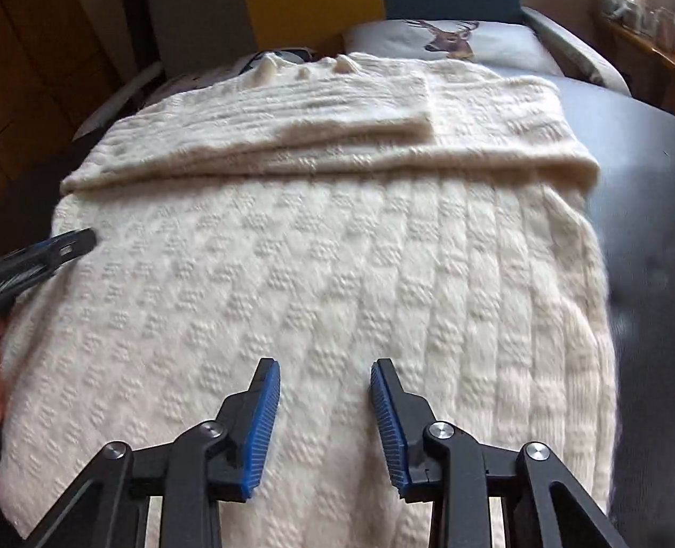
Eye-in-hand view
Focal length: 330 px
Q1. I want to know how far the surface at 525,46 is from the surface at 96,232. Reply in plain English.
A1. roughly 80.5 cm

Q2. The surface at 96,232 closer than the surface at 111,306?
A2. No

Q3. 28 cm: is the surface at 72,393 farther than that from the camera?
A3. No

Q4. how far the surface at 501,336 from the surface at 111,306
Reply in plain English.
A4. About 21.7 cm.

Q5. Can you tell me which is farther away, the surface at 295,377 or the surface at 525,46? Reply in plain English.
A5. The farther one is the surface at 525,46.

